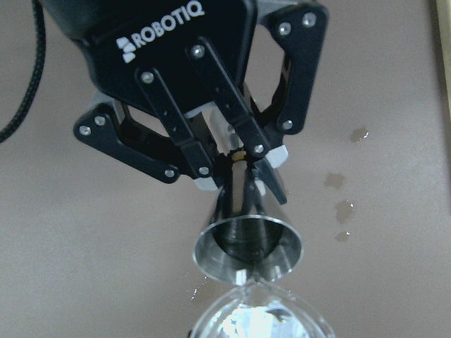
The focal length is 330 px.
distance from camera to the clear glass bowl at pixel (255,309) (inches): 4.9
